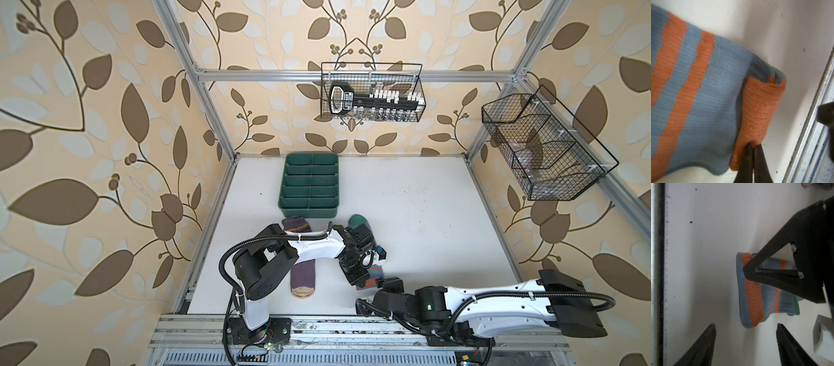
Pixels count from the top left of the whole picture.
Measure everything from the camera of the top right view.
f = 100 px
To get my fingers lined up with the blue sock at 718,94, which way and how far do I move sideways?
left by 2.6 cm

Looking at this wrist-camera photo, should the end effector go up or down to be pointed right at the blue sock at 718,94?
up

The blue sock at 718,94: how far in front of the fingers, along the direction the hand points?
0.8 cm

